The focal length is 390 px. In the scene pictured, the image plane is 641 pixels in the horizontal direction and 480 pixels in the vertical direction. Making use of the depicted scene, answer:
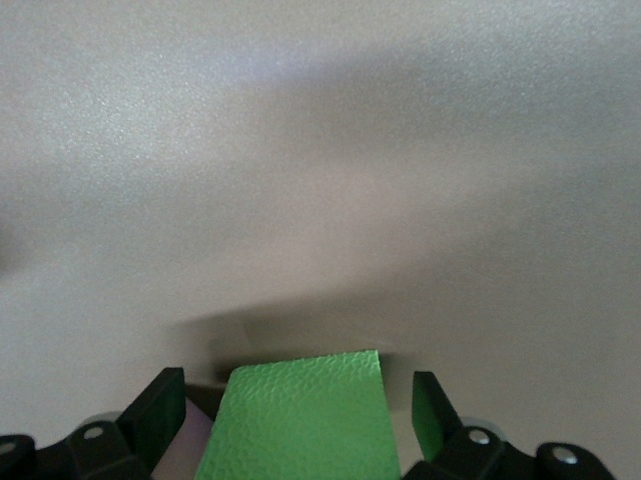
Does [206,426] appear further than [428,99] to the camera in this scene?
Yes

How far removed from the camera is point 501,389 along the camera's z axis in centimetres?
16.4

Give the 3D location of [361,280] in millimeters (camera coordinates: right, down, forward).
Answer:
(14, 14, 148)

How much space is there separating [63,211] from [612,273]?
20.5 centimetres

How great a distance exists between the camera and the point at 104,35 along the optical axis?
12.1cm

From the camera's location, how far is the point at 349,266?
5.75 inches

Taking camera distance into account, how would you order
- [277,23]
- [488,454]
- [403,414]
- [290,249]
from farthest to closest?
[403,414]
[290,249]
[277,23]
[488,454]

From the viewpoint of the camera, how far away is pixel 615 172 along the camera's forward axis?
13.3cm

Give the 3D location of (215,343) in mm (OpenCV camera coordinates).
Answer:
(-44, 40, 158)

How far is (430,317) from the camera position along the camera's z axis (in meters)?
0.153

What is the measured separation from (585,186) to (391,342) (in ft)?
0.298

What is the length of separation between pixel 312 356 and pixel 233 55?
0.115 metres

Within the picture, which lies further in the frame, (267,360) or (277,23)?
(267,360)

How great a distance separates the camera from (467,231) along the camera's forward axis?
0.141 meters

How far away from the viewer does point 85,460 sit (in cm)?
9.2

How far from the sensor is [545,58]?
4.79 inches
